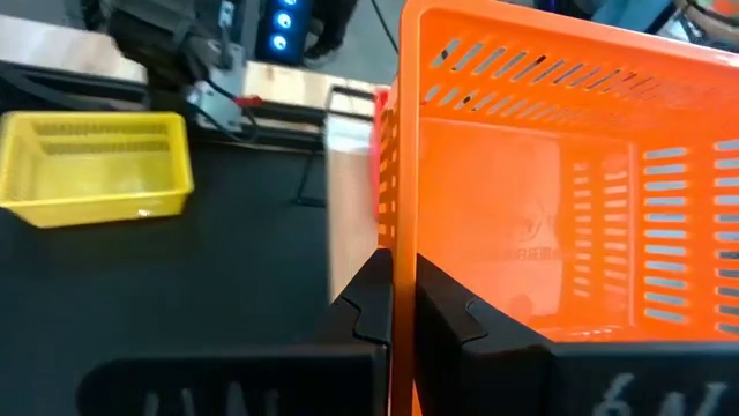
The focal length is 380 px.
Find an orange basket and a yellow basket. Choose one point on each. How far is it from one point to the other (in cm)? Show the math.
Orange basket: at (560, 134), depth ≈ 19.5 cm
Yellow basket: at (96, 165), depth ≈ 41.9 cm
Offset in the image plane ≈ 40.4 cm
Depth offset = 41.9 - 19.5 = 22.4 cm
Straight-line distance = √(offset in the image plane² + depth offset²) = √(40.4² + 22.4²) = 46.2 cm
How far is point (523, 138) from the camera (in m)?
0.189
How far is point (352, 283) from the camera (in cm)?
8.2
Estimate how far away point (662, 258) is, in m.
0.195
